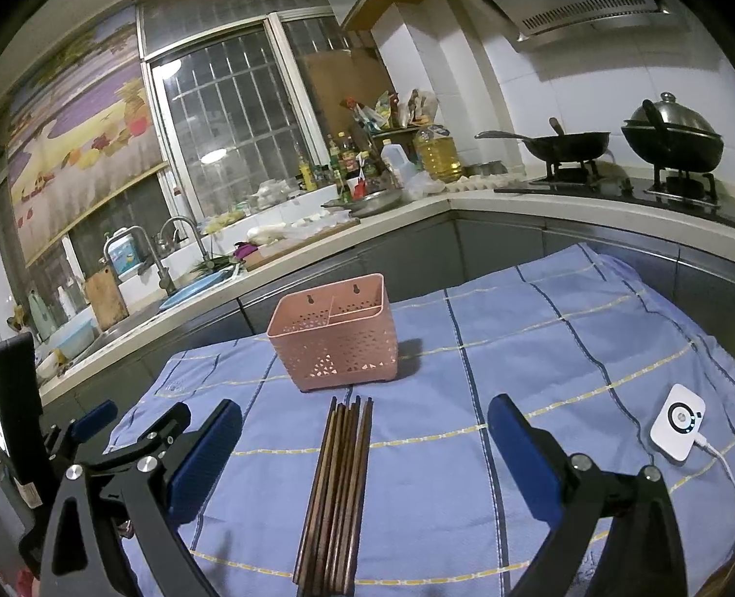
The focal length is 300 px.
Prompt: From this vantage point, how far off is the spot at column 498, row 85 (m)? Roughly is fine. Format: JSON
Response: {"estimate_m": 1.00}

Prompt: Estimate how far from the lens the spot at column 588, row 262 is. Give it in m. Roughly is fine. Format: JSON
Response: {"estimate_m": 0.48}

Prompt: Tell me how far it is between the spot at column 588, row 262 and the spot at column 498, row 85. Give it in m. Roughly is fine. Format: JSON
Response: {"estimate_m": 1.03}

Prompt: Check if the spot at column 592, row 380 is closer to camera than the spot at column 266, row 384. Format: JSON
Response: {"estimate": true}

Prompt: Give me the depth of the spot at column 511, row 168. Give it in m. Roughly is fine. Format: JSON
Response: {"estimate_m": 1.12}

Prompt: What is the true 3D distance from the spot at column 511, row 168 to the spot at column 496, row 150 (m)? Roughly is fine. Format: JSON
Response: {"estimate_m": 0.11}

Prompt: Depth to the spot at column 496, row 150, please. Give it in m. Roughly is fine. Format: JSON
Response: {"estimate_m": 1.13}

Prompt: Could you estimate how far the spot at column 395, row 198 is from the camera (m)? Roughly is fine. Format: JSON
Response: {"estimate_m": 1.07}

